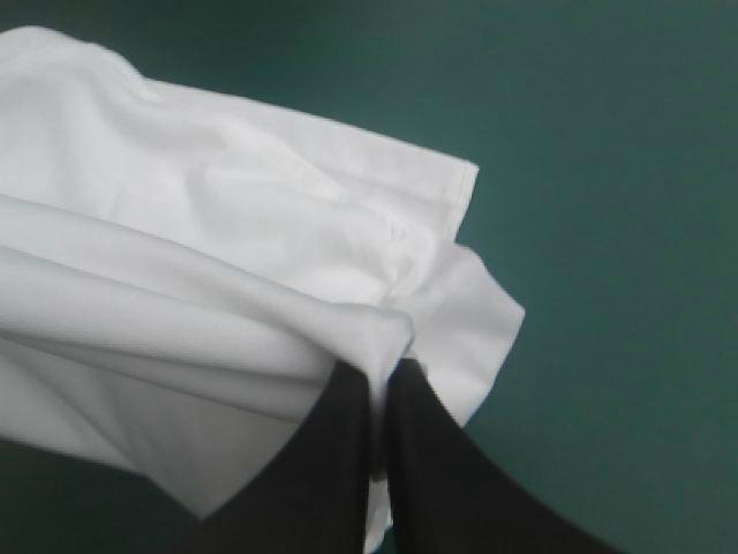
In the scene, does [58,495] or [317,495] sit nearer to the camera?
[317,495]

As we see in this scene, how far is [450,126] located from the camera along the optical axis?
0.271 m

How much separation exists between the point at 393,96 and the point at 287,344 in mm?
174

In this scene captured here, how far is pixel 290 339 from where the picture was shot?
0.135m

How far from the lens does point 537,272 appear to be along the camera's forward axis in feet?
0.823

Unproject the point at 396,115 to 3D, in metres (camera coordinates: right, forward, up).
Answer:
(0.014, 0.273, 0.064)

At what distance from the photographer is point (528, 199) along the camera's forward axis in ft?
0.852

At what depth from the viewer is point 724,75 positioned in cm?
27.3

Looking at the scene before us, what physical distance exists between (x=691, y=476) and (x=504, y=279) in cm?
10.5

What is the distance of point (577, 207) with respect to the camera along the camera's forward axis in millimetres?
258

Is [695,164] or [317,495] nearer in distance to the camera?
[317,495]

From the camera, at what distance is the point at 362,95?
27.6 cm

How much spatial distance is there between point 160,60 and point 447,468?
0.263 meters

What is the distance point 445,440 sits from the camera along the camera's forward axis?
0.281ft

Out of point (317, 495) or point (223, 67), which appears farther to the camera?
point (223, 67)

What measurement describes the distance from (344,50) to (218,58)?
0.062m

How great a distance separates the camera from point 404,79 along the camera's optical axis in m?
0.278

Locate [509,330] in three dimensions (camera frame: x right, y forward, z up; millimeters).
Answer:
(60, 242, -34)

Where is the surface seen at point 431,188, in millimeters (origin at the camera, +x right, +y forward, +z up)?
(30, 264, 29)

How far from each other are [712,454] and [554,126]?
0.153 metres

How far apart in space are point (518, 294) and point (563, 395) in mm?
45
